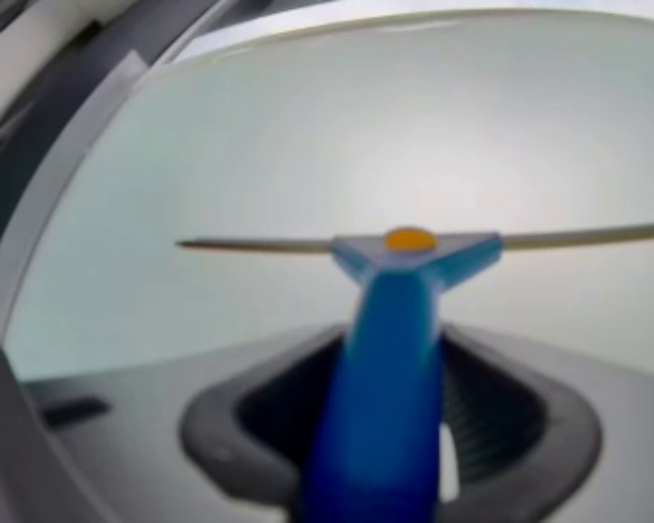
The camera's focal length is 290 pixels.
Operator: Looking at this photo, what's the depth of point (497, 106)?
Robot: 17.5 centimeters
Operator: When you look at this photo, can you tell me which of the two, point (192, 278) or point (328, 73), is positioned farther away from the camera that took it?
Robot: point (328, 73)
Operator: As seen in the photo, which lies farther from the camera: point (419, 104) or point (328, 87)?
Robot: point (328, 87)
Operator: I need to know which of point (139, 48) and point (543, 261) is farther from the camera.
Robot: point (139, 48)
